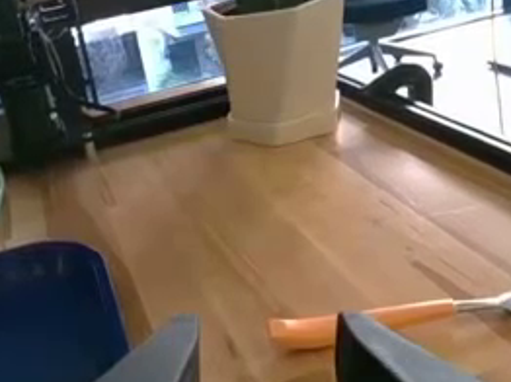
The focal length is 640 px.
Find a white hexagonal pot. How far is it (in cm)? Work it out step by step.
Position in the image: (277, 45)
Edge pixels: (275, 13), (302, 139)
Span in pixels = √((302 − 275)² + (139 − 13)²) = 129 px
True span ≈ 13.4 cm
Depth = focal length × true span / span in pixels = 640 × 13.4 / 129 = 66.5 cm
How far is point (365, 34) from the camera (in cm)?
359.0
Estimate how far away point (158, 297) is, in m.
0.452
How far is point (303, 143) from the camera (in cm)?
66.3
